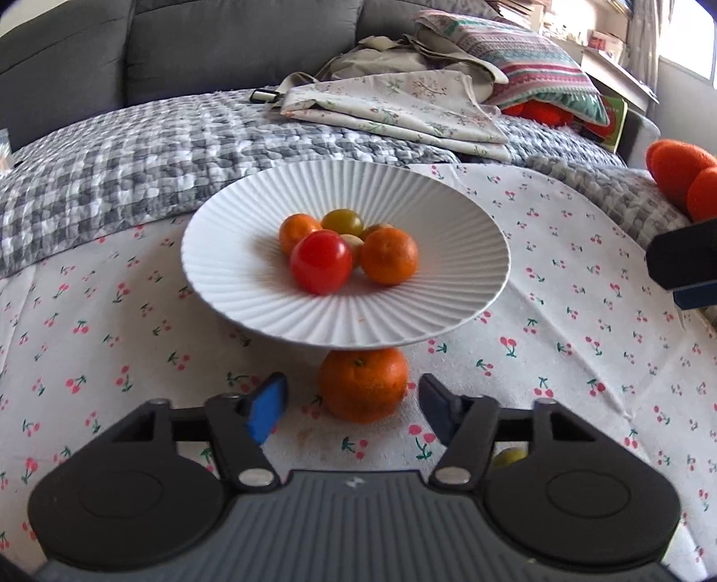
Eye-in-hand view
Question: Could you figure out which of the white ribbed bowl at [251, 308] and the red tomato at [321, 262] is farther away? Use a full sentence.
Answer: Between the white ribbed bowl at [251, 308] and the red tomato at [321, 262], the more distant from the lens is the red tomato.

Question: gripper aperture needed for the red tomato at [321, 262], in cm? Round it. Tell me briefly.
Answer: The red tomato at [321, 262] is roughly 4 centimeters across.

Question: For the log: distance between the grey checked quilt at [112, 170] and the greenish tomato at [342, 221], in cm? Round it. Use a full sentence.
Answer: The distance separating the grey checked quilt at [112, 170] and the greenish tomato at [342, 221] is roughly 24 centimeters.

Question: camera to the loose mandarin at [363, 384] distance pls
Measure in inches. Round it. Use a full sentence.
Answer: From the lens, the loose mandarin at [363, 384] is about 6 inches away.

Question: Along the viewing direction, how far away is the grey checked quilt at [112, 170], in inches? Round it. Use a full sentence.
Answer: The grey checked quilt at [112, 170] is at a depth of 10 inches.

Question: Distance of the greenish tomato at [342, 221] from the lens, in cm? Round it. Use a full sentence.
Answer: The camera sees the greenish tomato at [342, 221] at a depth of 24 centimeters.

